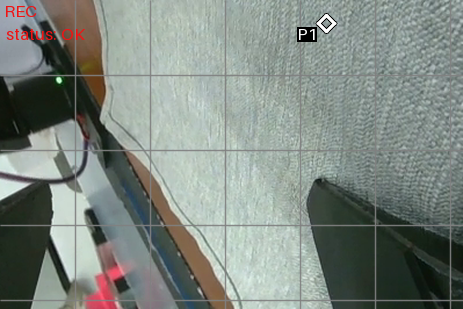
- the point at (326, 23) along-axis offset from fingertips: 1.6 cm
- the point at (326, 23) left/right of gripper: Right
